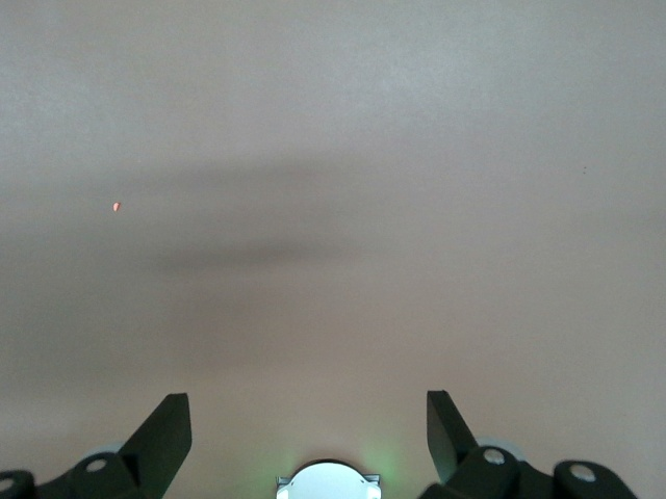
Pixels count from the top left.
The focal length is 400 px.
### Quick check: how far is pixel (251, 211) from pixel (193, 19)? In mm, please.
Roughly 251 millimeters.

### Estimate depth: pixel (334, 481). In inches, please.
The depth is 26.9 inches.

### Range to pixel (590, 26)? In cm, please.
Looks like 49.2 centimeters.

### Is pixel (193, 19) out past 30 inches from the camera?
nope

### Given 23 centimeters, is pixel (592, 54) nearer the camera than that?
nope

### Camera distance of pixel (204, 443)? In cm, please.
Maybe 70.8 centimeters.

